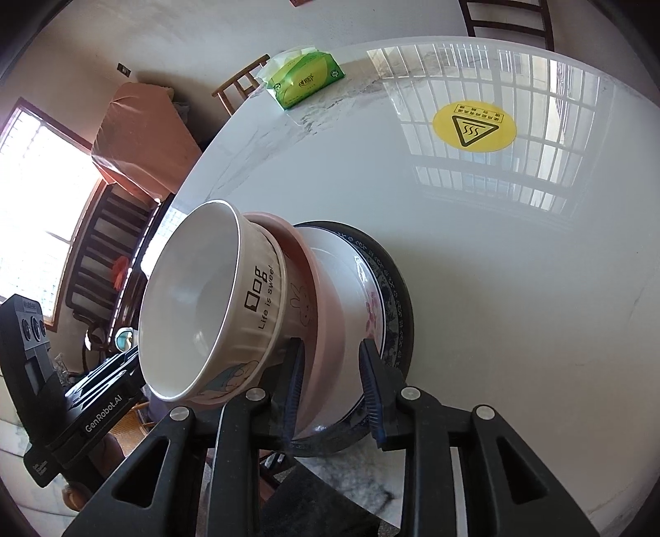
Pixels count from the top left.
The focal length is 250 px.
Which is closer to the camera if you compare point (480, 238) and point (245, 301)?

Point (245, 301).

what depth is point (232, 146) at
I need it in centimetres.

About 44.3 cm.

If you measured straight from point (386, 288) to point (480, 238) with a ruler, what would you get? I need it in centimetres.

Best guess: 9.2 cm.

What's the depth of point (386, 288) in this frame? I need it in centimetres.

15.8 cm, roughly.

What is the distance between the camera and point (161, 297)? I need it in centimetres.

It's about 14.7 cm away.

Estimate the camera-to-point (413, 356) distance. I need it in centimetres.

I'd estimate 17.1 cm.

